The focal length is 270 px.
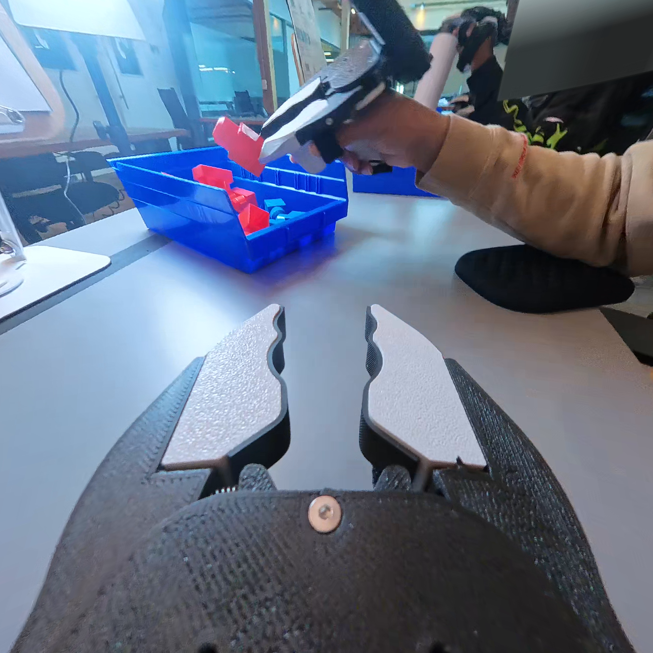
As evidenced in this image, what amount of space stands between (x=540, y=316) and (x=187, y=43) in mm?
6810

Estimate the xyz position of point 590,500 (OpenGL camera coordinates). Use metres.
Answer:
(0.147, -0.097, -0.153)

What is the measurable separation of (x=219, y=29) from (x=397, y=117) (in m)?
6.73

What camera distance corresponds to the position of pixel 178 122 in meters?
3.26

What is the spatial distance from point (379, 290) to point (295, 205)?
26.6 centimetres

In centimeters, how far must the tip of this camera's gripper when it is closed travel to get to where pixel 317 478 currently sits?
10.0

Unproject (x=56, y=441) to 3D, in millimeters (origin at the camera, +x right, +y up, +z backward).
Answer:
(-176, -75, -178)

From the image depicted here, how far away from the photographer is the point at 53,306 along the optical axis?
295 millimetres

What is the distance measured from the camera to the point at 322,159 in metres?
0.30

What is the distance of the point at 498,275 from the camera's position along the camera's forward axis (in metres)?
0.31

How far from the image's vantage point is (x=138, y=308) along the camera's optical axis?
0.29 metres

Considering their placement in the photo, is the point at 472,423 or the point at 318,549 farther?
the point at 472,423

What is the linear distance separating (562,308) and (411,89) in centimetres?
225.4

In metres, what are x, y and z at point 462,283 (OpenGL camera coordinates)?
(0.166, 0.053, -0.335)

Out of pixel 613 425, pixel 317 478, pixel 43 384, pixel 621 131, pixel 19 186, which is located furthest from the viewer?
pixel 19 186

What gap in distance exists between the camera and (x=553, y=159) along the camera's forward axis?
0.28 m

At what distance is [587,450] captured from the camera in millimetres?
175

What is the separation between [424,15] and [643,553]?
7.49m

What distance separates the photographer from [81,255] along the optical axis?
15.12 inches

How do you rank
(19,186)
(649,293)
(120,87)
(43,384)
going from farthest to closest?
(120,87), (19,186), (649,293), (43,384)

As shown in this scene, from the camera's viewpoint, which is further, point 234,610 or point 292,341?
point 292,341

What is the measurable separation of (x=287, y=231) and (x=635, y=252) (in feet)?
1.25

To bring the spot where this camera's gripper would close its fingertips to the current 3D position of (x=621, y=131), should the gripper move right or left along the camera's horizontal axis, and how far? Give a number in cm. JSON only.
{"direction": "right", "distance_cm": 75.3}

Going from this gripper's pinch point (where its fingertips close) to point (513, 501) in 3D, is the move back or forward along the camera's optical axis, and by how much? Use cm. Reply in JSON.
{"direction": "back", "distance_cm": 8.9}

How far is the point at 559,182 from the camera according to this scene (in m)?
0.28

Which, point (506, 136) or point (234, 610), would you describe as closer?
point (234, 610)

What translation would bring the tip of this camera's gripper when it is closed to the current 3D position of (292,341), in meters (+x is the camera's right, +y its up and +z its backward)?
(-0.031, -0.023, -0.109)
